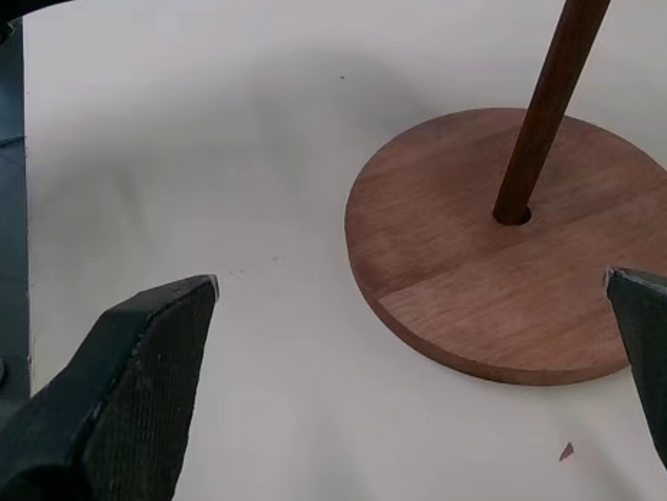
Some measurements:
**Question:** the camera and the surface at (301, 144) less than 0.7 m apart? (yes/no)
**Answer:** yes

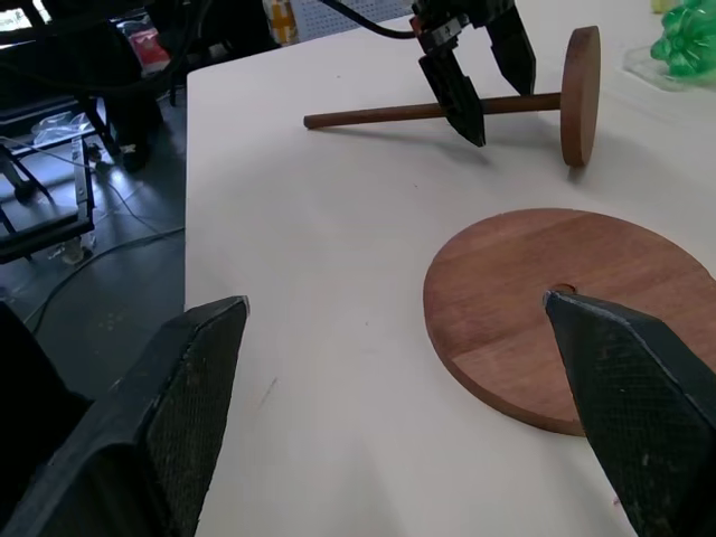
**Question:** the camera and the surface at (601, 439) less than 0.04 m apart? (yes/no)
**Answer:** no

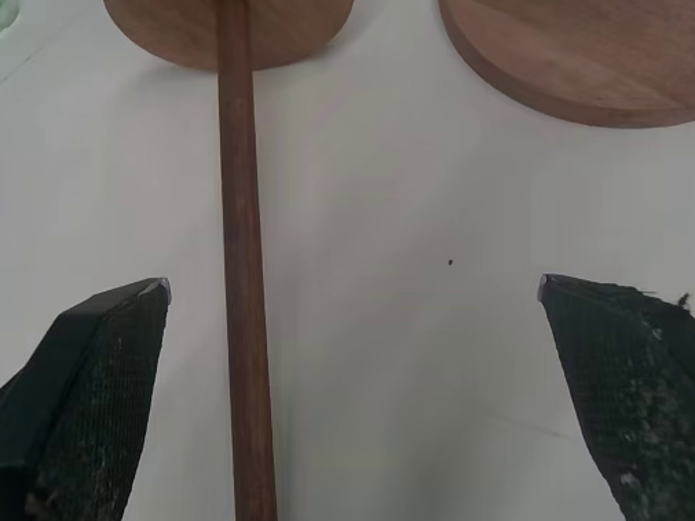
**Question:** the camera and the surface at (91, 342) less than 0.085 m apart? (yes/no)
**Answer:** yes

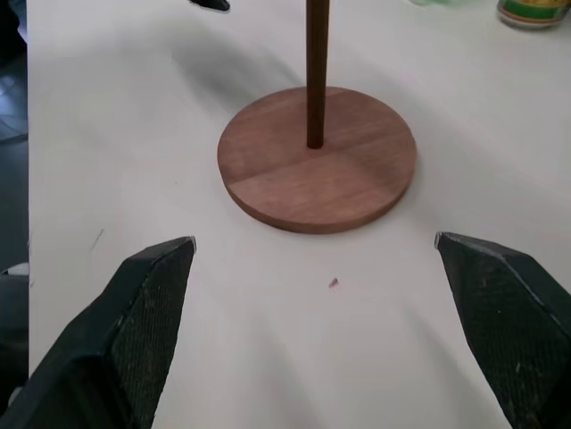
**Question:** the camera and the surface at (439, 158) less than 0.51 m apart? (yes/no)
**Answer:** yes

